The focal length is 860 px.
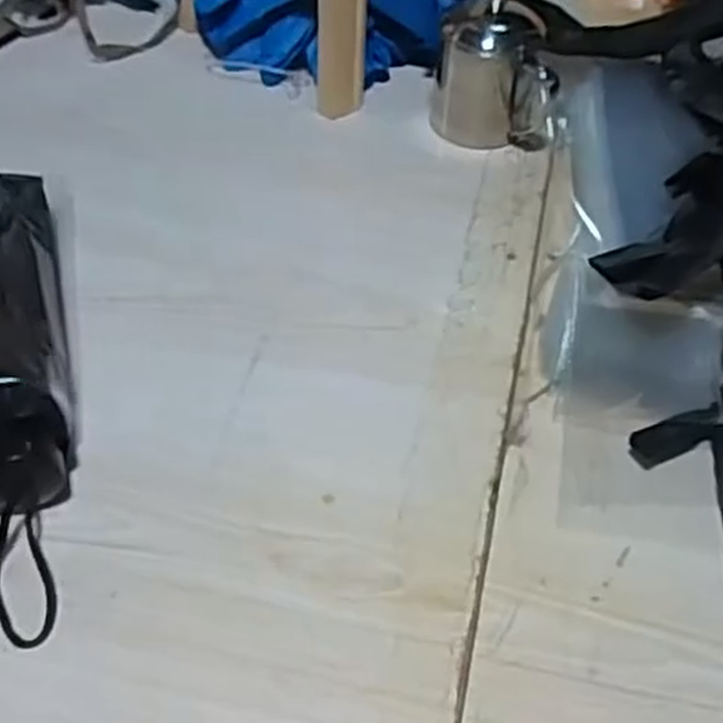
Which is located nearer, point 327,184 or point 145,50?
point 327,184

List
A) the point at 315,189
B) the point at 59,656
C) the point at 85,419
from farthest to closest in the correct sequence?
the point at 315,189 → the point at 85,419 → the point at 59,656

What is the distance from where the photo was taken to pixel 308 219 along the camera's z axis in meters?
0.61

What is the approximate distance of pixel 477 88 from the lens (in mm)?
674

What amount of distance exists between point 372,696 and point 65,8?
2.246 ft

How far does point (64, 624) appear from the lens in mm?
394

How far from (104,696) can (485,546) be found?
7.67 inches

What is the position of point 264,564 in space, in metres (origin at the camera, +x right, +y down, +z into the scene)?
(-0.047, 0.101, 0.420)

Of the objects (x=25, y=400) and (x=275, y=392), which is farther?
(x=275, y=392)

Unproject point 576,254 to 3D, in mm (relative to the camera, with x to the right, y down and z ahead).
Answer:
(150, -74, 597)

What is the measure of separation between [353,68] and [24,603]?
48.3 cm

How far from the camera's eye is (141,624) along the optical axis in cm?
39.6

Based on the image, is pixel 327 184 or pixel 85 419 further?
pixel 327 184

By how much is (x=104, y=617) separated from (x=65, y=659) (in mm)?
25

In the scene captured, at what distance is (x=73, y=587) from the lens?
406mm

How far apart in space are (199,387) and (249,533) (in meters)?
0.10

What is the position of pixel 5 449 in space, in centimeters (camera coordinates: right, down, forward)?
(-17.3, 4.4, 42.2)

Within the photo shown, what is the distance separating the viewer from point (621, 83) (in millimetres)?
720

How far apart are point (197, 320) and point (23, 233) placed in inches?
4.51

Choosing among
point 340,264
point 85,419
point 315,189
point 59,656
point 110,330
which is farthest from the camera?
point 315,189

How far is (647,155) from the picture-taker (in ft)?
2.13

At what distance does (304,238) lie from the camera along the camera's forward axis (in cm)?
59.8

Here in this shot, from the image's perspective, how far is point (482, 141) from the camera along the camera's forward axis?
2.283 feet
